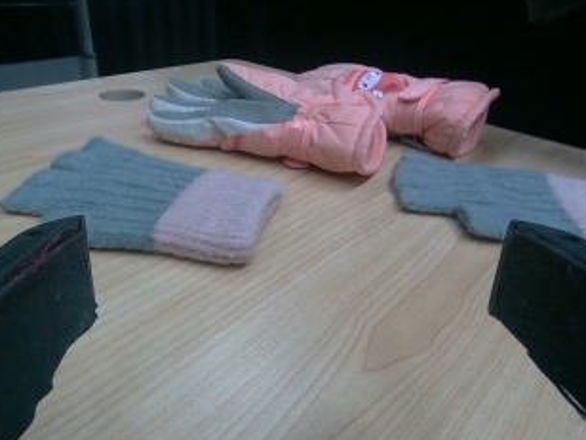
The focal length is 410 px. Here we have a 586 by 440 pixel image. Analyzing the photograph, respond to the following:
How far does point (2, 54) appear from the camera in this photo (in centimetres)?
98.5

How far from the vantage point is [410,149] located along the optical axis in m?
0.37

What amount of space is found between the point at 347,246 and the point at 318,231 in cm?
2.0

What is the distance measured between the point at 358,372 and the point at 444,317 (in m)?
0.06

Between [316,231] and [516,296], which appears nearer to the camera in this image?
[516,296]

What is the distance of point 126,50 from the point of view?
1155mm

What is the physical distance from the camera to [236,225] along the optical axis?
8.46 inches

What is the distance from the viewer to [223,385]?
0.15m

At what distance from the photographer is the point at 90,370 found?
0.15 meters

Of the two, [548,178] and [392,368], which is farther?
[548,178]

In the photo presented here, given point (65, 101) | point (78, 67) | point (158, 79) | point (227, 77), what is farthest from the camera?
point (78, 67)

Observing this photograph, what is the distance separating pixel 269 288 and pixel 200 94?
237 millimetres

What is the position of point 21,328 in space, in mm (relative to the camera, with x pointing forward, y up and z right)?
(65, -18, -46)

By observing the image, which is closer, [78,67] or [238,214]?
[238,214]

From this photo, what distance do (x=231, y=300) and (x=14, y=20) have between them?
115.7 cm

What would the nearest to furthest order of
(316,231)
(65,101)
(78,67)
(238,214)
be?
(238,214) → (316,231) → (65,101) → (78,67)

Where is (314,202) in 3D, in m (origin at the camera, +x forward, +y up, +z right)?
(0.275, 0.011, 0.014)

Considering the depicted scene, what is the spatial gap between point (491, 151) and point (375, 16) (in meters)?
0.38

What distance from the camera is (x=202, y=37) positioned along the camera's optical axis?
47.34 inches

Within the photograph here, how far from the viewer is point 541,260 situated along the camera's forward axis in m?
0.08

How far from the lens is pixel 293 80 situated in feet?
1.20

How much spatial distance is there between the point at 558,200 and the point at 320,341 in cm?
20.8

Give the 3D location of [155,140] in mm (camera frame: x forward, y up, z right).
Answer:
(341, 68, -117)
